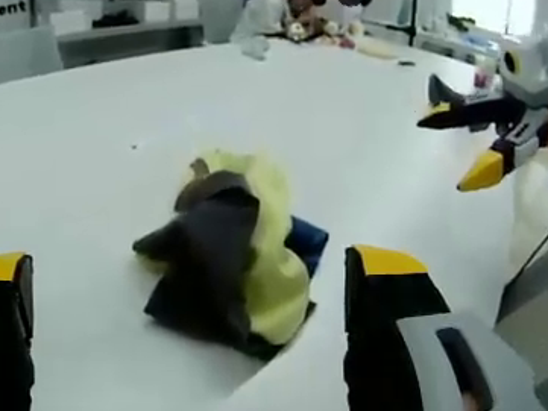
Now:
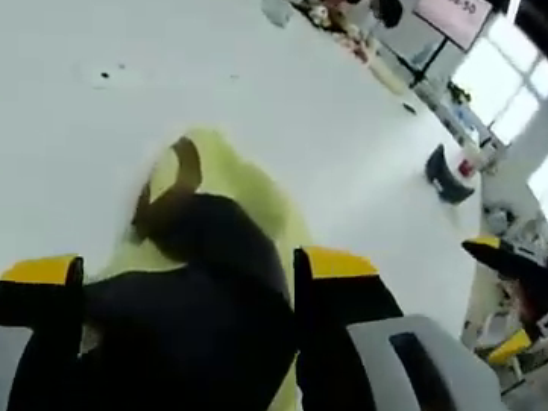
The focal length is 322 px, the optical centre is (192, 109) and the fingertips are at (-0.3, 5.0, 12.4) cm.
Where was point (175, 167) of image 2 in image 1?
[192, 176]
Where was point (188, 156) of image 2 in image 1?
[200, 167]
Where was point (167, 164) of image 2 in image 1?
[188, 177]
